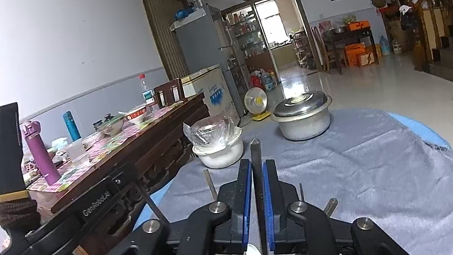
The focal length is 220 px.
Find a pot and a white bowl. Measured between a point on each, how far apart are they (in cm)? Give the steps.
Pot: pixel (303, 116), depth ≈ 64.0 cm
White bowl: pixel (219, 159), depth ≈ 66.9 cm
Gap across the image ≈ 29.3 cm
Depth gap = 66.9 - 64.0 = 2.9 cm
Straight-line distance = √(gap across the image² + depth gap²) = √(29.3² + 2.9²) = 29.4 cm
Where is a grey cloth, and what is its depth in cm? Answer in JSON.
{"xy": [380, 170], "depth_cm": 40.7}
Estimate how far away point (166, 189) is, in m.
0.65
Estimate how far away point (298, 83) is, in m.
4.19
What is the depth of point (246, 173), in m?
0.11
